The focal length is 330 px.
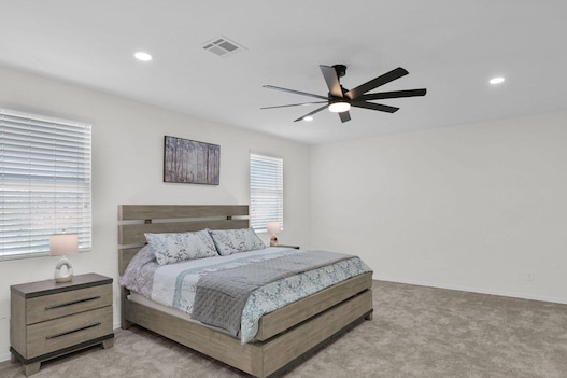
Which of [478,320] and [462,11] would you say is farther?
[478,320]

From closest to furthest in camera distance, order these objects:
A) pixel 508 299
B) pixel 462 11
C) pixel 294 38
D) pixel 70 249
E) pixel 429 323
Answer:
1. pixel 462 11
2. pixel 294 38
3. pixel 70 249
4. pixel 429 323
5. pixel 508 299

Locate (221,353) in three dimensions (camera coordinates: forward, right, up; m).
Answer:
(2.52, -0.49, -1.29)

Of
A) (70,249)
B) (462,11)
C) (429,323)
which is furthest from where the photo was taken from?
(429,323)

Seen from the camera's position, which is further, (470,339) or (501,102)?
(501,102)

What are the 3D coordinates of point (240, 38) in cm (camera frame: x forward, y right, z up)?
(250, -31, 111)

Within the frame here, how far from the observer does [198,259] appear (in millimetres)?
3676

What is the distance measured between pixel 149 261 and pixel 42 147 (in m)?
1.46

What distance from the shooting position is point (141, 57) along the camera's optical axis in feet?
9.34

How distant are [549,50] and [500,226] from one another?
110 inches

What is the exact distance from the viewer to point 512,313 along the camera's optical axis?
3.72 meters

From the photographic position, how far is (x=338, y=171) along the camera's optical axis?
630cm

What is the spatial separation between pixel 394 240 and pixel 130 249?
4.09 meters

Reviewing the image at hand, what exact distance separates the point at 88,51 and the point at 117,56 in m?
0.20

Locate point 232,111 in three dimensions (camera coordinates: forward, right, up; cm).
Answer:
(432, -65, 100)

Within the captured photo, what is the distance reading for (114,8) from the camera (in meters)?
2.15

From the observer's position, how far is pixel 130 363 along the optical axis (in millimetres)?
2740

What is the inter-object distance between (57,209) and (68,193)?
19cm

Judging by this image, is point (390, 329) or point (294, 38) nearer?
point (294, 38)

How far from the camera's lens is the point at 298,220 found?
640cm

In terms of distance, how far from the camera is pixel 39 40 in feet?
8.49

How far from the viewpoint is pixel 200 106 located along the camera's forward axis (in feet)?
13.5

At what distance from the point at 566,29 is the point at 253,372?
3.28m
